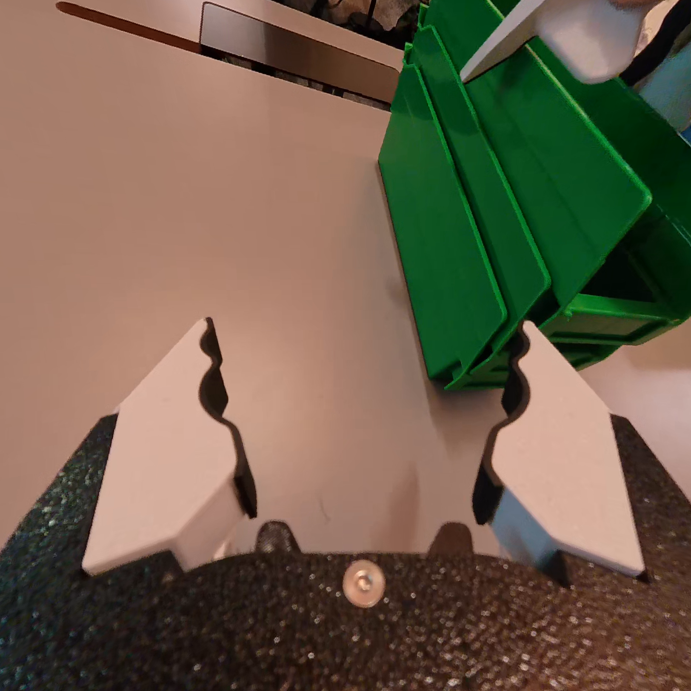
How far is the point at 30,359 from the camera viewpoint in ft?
0.659

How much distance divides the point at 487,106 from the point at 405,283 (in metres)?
0.144

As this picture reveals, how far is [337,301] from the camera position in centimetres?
28.0

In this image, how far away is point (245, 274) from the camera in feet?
0.872

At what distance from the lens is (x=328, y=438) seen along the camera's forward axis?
22.8cm

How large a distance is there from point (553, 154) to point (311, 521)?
0.749 feet

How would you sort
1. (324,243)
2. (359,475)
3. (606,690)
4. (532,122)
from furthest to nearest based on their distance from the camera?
(324,243) > (359,475) > (532,122) > (606,690)

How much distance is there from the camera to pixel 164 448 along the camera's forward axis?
0.255 feet

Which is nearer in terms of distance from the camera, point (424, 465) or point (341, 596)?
point (341, 596)

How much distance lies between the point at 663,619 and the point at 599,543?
11 mm

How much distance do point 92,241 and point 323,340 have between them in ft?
0.550

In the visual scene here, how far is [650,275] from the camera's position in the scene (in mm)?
188

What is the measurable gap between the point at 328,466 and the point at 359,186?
10.84 inches

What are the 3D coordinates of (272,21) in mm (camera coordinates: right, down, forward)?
(-91, -412, 448)

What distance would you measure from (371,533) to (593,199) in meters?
0.207

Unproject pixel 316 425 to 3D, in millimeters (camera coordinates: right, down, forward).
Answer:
(-18, 54, 229)

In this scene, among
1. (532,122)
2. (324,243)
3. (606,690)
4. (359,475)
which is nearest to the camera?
(606,690)

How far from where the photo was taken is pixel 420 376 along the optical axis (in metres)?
0.270

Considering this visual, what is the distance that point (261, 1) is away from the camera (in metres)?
0.460

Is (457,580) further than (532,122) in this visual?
No

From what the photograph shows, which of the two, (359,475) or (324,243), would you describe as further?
(324,243)

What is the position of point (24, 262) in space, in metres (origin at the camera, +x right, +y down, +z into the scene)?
(-0.195, -0.050, 0.224)

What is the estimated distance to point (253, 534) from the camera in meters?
0.192
